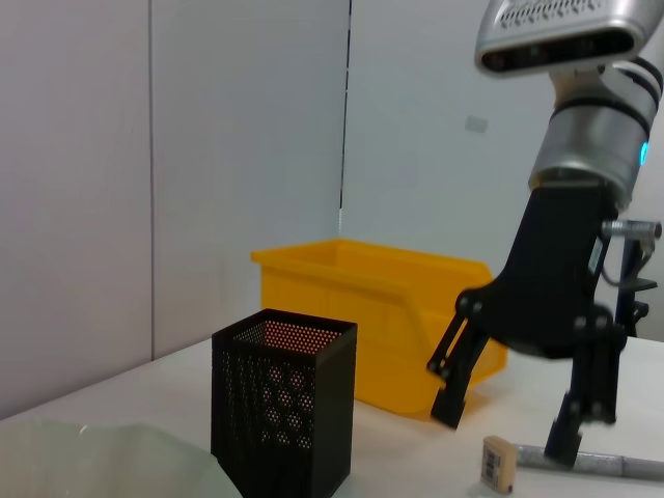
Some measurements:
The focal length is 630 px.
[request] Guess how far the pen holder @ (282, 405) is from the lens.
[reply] 15.0 in
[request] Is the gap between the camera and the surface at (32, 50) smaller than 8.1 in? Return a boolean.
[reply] false
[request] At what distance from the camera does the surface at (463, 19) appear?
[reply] 33.9 in
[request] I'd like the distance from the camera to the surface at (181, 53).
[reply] 24.5 in
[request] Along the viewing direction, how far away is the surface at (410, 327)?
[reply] 20.1 in
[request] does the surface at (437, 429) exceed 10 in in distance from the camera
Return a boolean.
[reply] true
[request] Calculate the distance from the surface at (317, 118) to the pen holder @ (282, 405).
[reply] 22.6 in
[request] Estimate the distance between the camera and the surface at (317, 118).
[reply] 34.7 in
